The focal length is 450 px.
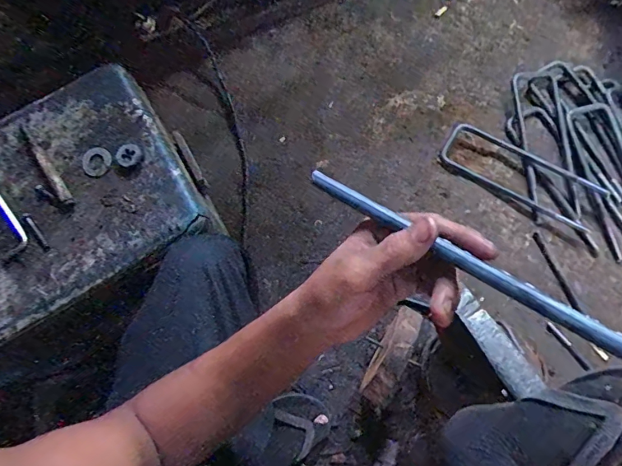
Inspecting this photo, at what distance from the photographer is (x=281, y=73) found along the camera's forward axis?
3.618 feet

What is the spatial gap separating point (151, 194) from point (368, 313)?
1.458ft

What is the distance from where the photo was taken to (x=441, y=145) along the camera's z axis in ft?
3.526

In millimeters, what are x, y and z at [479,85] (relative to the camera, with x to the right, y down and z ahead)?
(421, -368, 1113)

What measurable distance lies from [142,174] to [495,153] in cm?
80.0

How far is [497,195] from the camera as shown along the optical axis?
102.9 cm

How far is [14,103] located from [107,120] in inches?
5.33

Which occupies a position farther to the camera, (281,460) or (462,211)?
(462,211)

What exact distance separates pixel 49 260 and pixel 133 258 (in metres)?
0.124

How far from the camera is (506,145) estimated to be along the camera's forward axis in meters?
1.052

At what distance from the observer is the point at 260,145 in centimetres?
106.2

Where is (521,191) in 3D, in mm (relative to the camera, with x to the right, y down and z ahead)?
(485, -96, 1023)

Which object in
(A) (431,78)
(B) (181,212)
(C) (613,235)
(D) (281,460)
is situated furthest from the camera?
(A) (431,78)

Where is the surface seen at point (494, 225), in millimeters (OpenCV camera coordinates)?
(421, -16, 1020)

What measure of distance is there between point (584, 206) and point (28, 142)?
1.105m

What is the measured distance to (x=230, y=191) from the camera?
40.49 inches

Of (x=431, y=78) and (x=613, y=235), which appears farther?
(x=431, y=78)

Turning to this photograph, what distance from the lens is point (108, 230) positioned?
64.5cm

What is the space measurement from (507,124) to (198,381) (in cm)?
98.7

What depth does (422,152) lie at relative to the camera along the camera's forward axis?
1076 millimetres

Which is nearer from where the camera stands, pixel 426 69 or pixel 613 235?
pixel 613 235

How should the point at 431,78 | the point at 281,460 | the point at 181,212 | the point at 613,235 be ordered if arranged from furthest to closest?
1. the point at 431,78
2. the point at 613,235
3. the point at 281,460
4. the point at 181,212

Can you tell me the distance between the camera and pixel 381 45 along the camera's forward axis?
1170 millimetres
